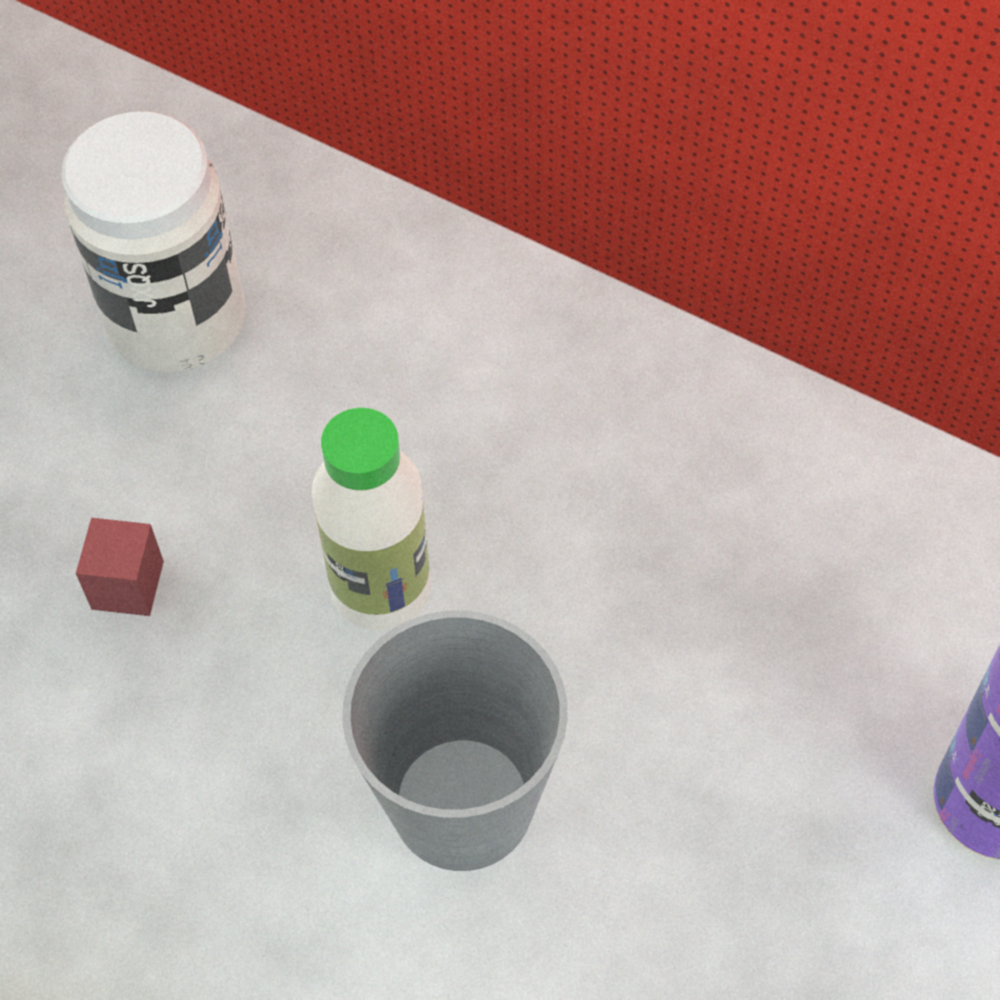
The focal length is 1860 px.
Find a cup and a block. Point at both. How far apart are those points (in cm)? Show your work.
Cup: at (456, 733), depth ≈ 77.2 cm
Block: at (120, 566), depth ≈ 78.8 cm
Difference in the image plane ≈ 15.8 cm
Depth difference = 78.8 − 77.2 = 1.6 cm
Total distance = √(difference in the image plane² + depth difference²) = √(15.8² + 1.6²) = 15.9 cm
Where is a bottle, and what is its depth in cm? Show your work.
Pixel: (371, 521)
Opposite edges: (317, 524), (423, 513)
Span in pixels = √((423 − 317)² + (524 − 513)²) = 107 px
True span ≈ 4.3 cm
Distance from the camera = focal length × true span ÷ span in pixels = 1860 × 4.3 ÷ 107 = 74.7 cm
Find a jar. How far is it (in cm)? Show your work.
Pixel: (154, 240)
Opposite edges: (115, 115), (198, 365)
Span in pixels = √((198 − 115)² + (365 − 115)²) = 263 px
True span ≈ 12.3 cm
Distance from the camera = focal length × true span ÷ span in pixels = 1860 × 12.3 ÷ 263 = 87.0 cm
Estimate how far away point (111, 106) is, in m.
0.965
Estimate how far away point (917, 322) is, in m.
1.207
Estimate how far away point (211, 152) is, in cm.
94.8
